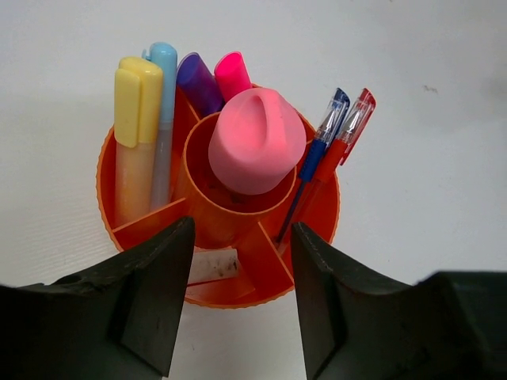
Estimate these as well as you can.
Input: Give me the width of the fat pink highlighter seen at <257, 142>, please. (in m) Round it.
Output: About 0.05 metres.
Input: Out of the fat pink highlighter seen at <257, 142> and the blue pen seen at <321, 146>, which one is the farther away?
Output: The blue pen is further.
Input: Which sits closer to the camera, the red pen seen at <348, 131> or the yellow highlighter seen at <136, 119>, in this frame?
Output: The yellow highlighter, I think.
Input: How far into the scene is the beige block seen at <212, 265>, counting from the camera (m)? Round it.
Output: Around 0.22 metres.
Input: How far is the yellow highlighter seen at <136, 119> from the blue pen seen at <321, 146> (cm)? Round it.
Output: About 12 centimetres.
